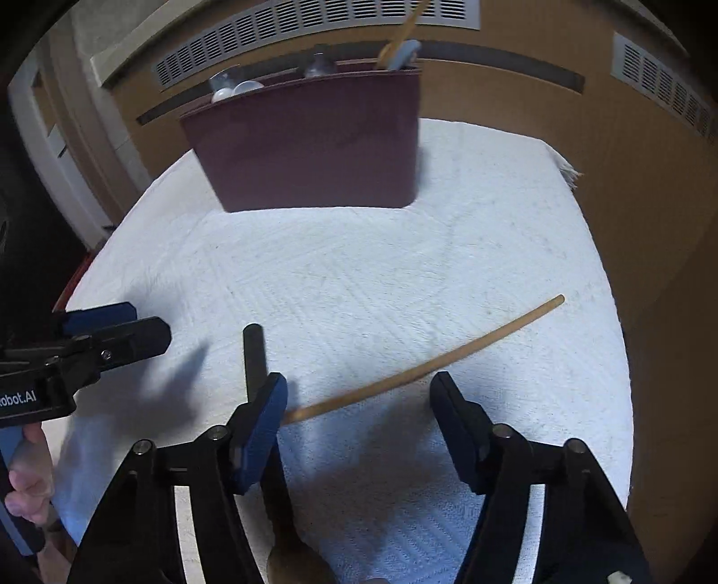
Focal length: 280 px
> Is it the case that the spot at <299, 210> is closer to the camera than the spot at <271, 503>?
no
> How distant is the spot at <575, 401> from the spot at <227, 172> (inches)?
10.8 inches
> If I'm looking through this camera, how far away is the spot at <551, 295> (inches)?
5.4 inches
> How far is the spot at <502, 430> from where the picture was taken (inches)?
2.8 inches
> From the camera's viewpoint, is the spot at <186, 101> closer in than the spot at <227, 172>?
no
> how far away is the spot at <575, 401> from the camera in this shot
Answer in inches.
4.0 inches
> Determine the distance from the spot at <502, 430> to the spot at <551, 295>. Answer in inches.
4.2 inches
